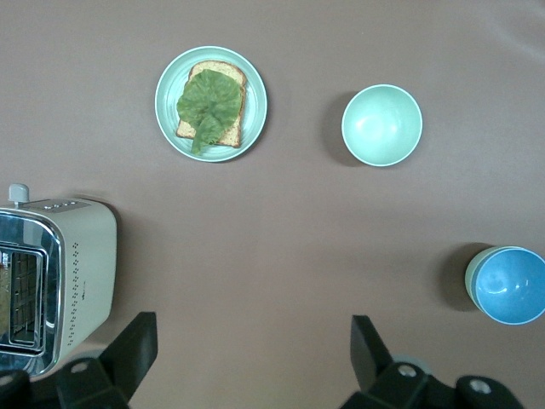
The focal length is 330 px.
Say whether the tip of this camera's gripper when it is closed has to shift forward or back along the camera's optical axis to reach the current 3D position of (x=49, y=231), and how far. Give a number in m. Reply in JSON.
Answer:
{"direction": "forward", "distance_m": 0.297}

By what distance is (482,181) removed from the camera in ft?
2.011

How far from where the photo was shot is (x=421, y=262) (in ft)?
2.081

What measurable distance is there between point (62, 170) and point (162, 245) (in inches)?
9.34

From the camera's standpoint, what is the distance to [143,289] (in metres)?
0.654

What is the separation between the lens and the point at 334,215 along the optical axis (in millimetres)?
627

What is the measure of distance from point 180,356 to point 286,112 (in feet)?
1.735

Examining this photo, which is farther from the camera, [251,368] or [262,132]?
[251,368]

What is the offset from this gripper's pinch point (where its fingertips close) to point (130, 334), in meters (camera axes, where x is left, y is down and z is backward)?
(0.046, -0.013, 0.036)

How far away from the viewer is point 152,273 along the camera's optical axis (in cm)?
65.0

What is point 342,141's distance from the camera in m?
0.610

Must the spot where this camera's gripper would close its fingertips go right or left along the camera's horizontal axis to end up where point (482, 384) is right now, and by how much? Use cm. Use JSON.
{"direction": "right", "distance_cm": 7.0}

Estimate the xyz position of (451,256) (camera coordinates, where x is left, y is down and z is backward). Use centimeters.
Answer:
(-34.0, 9.4, -63.2)

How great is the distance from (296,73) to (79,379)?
58.7 cm

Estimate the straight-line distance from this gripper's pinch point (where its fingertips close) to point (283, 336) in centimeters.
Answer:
53.2

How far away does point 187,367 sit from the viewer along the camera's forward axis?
673 mm

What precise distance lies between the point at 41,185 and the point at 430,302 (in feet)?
2.592

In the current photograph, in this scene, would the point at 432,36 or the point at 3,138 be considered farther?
the point at 3,138

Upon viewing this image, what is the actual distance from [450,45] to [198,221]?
56.1 centimetres

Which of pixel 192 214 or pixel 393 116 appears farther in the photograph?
pixel 192 214

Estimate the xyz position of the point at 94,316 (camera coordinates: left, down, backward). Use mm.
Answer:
(319, 192, -579)

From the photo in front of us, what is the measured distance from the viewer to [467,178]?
61.3 centimetres

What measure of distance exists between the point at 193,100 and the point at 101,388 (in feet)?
1.807

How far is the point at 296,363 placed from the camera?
66.5 cm

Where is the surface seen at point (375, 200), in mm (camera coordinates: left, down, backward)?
(-188, -14, -622)
